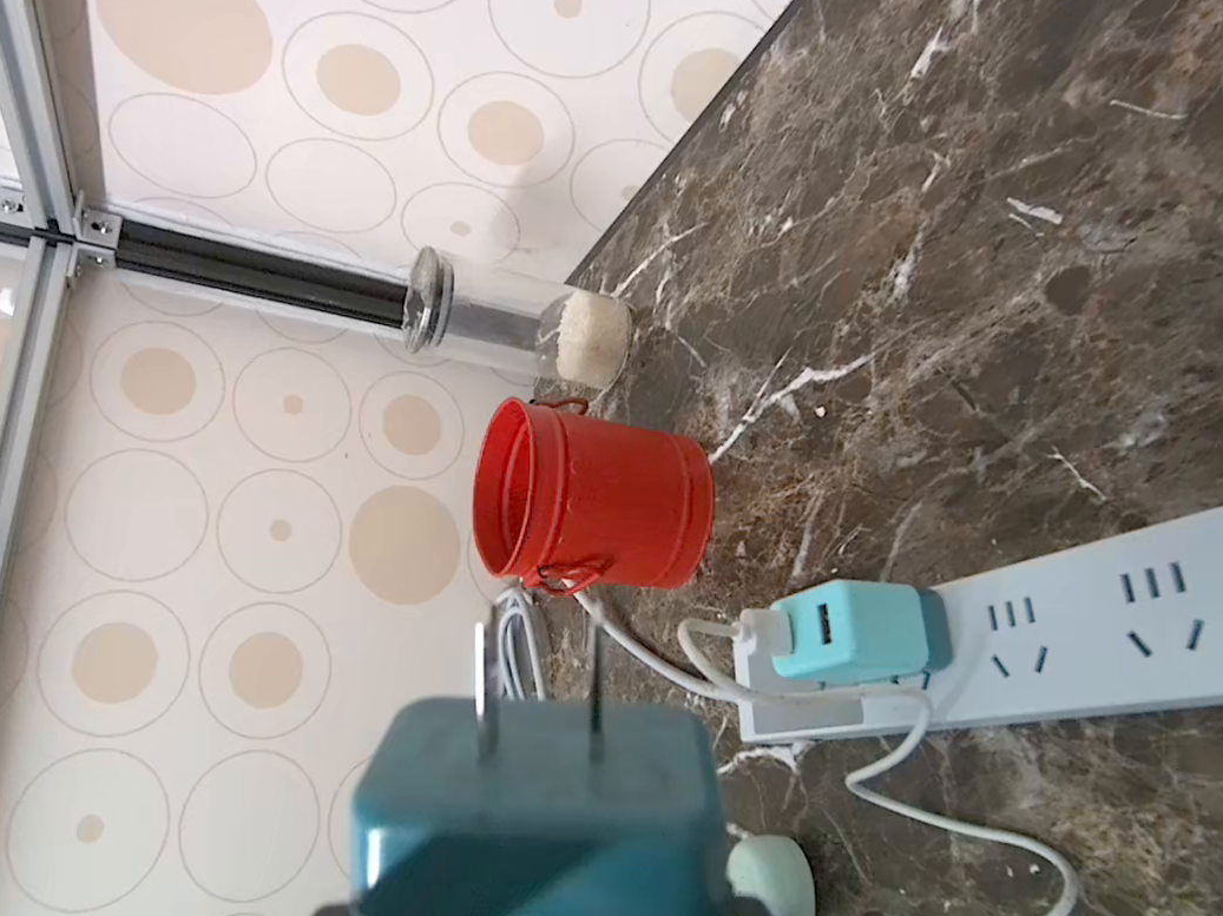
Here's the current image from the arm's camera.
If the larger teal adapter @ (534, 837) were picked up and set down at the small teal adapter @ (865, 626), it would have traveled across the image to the right.
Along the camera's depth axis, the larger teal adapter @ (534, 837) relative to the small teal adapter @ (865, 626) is closer.
